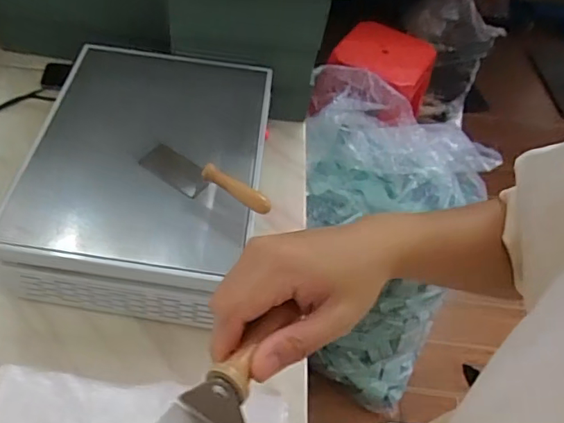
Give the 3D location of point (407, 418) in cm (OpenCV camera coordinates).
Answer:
(31.7, 53.3, 139.9)

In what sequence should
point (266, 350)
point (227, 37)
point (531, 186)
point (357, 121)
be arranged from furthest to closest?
point (357, 121) → point (227, 37) → point (531, 186) → point (266, 350)

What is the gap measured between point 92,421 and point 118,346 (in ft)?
0.31

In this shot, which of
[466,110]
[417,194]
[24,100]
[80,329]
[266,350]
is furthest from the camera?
[466,110]

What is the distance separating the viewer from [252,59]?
830 mm

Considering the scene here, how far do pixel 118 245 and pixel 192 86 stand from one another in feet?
1.06

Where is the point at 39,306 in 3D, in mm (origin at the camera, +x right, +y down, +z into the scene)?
(-324, 128, 668)

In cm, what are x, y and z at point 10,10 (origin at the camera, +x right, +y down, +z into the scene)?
(-50.8, -37.6, 91.4)

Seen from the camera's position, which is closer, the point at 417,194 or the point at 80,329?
the point at 80,329

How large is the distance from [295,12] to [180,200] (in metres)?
0.33

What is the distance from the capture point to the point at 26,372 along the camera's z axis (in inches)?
24.52

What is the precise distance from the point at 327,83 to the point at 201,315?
34.68 inches

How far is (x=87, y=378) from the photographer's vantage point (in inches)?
24.95

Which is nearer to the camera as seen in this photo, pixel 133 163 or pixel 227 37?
pixel 133 163

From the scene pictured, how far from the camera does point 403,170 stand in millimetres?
1156

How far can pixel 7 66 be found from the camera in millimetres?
960

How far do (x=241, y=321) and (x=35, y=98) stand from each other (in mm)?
788

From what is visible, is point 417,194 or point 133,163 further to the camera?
point 417,194

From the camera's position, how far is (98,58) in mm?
792

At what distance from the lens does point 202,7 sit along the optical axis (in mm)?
729

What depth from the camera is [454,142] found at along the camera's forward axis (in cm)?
126.9

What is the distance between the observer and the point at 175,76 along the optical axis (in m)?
0.82

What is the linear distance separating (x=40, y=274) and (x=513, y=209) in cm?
52.1
